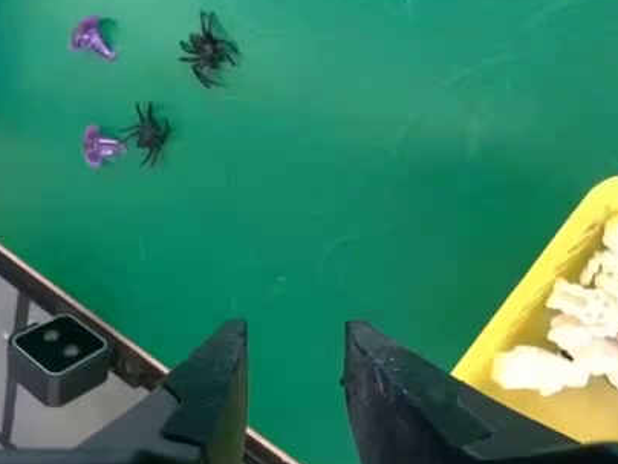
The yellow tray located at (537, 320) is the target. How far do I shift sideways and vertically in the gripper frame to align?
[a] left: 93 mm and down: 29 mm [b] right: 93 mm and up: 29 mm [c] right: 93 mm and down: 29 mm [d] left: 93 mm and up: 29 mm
c
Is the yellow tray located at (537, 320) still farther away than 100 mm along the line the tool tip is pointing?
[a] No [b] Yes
a
